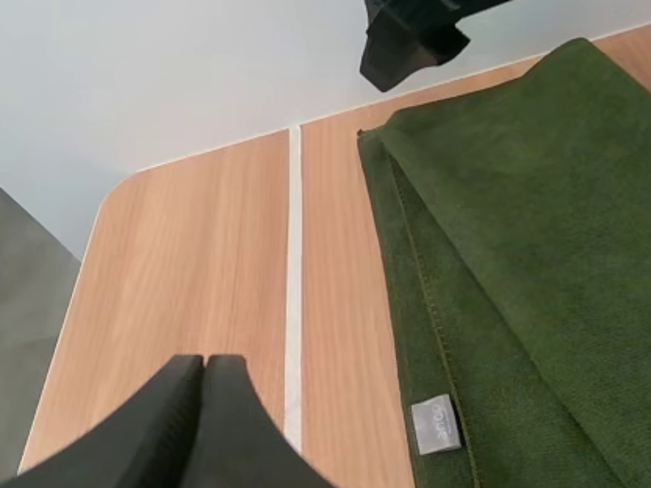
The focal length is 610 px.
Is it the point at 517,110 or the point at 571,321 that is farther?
the point at 517,110

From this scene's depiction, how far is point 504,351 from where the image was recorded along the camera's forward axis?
1.229ft

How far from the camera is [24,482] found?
6.6 cm

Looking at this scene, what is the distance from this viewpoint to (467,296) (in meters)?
0.407

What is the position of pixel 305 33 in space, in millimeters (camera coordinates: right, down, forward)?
(-17, -179, 512)

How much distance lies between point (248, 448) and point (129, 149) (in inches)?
22.43

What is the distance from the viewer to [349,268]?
18.05 inches

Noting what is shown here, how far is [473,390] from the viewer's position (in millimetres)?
365

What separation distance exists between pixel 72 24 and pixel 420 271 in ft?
1.157

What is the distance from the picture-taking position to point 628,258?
386 mm

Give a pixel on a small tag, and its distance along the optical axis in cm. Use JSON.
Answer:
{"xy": [435, 421], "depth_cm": 36.0}

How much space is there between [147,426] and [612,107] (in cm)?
46.4

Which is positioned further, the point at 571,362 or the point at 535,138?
the point at 535,138

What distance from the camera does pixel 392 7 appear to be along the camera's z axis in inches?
11.90

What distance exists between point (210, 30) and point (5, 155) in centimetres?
27.2

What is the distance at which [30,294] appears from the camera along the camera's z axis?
5.404 ft

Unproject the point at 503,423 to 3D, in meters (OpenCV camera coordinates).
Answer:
(0.097, 0.099, 0.346)

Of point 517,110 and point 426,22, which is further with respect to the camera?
point 517,110
